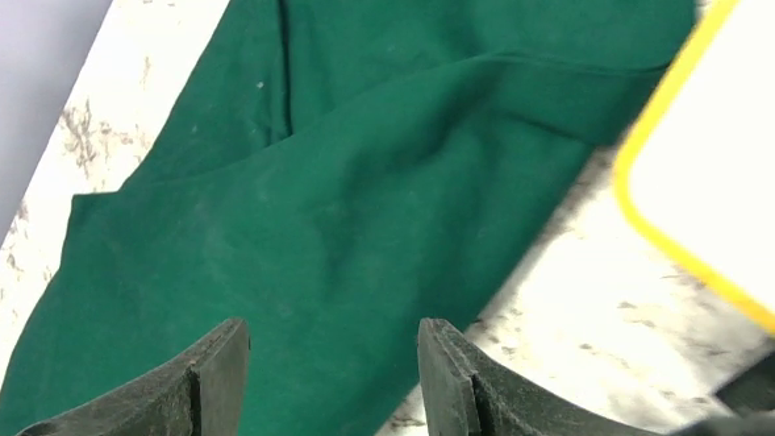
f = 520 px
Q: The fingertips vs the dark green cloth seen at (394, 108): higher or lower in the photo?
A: lower
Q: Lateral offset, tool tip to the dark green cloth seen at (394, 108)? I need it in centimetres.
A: right: 2.4 cm
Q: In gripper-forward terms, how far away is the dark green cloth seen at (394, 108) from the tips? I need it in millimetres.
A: 103 mm
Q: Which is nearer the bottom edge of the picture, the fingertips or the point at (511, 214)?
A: the fingertips
